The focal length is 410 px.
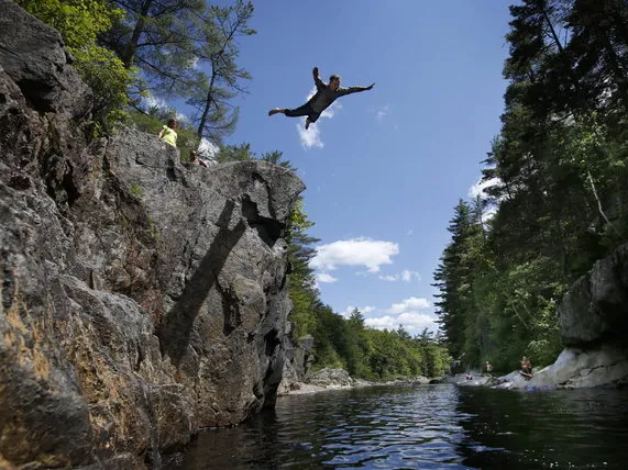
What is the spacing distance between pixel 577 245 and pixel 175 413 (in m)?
23.9

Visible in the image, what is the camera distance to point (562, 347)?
25.3 meters

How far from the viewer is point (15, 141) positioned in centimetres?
752

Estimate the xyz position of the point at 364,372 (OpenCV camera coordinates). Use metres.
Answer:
(8.75, 23.94, 71.08)

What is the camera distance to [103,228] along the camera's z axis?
35.1 feet

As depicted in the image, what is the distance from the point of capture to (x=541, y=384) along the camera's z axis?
66.4ft

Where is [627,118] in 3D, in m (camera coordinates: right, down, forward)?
(16.04, -5.99, 20.92)

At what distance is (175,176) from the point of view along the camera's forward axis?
1354cm

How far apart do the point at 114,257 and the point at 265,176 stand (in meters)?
7.09

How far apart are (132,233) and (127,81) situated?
5.19 metres

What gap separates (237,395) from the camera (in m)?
12.2

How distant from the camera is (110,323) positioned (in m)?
7.10

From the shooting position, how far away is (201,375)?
38.7 ft

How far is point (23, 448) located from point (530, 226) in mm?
34785

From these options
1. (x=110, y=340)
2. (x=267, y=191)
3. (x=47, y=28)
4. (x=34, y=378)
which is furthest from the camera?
(x=267, y=191)

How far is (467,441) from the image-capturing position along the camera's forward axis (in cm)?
781

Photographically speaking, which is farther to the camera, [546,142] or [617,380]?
[546,142]

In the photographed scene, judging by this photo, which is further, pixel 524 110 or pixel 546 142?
pixel 524 110

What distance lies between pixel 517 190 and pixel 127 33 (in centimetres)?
3172

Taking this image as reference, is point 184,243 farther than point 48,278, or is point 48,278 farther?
point 184,243

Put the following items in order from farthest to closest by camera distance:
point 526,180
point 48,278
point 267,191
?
point 526,180 > point 267,191 > point 48,278

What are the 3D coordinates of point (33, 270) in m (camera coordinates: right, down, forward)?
(-3.10, 0.40, 4.56)

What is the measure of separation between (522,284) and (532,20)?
61.7 feet
